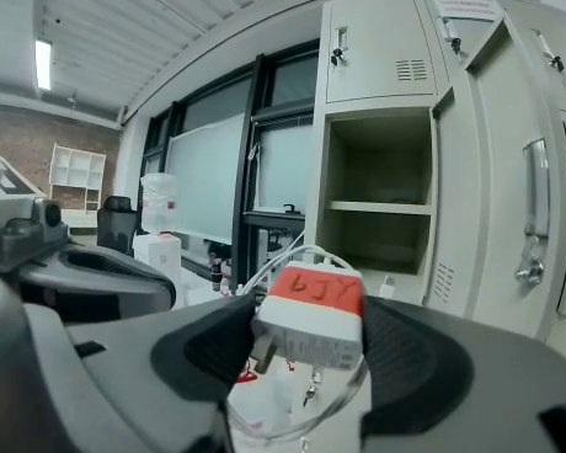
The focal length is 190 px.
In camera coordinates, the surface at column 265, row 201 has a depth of 1.49 m.
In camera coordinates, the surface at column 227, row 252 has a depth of 1.86 m.
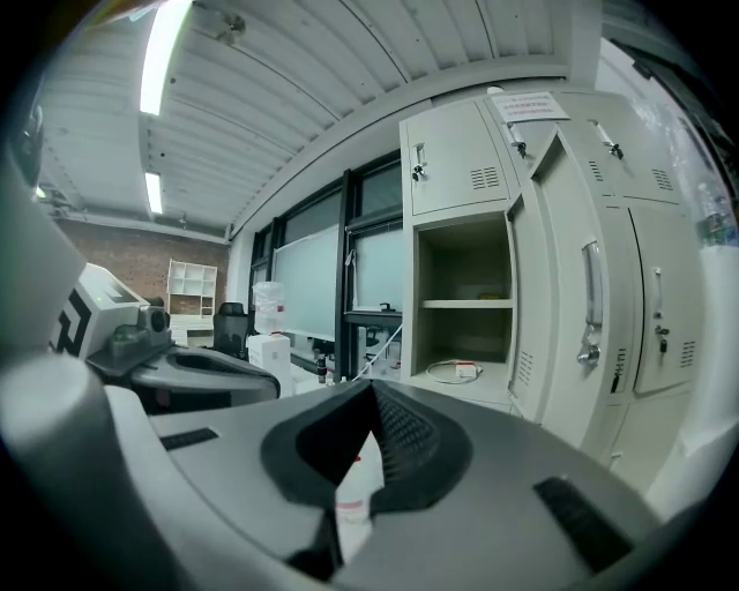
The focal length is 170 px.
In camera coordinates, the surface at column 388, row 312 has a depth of 1.33 m.
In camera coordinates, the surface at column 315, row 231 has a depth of 2.10 m.
